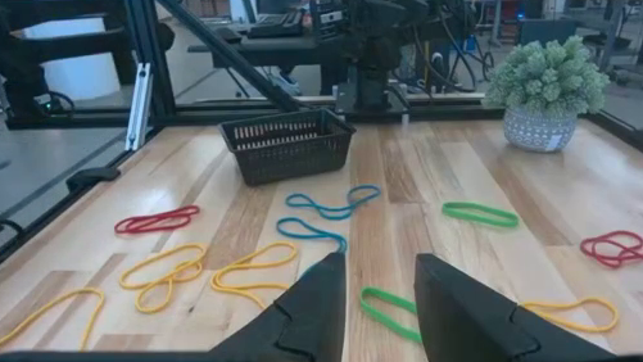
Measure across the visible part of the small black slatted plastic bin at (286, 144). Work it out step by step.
Physical size ≈ 14.3 cm
Opposite edges: (235, 154), (350, 137)
Size in the image = √((350 − 235)² + (154 − 137)²) = 116 px
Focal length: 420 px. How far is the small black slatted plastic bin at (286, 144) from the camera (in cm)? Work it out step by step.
Distance from the camera = focal length × physical size / size in the image = 420 × 14.3 / 116 = 51.8 cm
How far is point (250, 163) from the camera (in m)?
0.48
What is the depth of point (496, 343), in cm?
6.3
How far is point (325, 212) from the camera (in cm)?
44.5
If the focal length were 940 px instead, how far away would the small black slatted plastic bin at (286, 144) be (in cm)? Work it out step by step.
Distance from the camera = focal length × physical size / size in the image = 940 × 14.3 / 116 = 115.9 cm
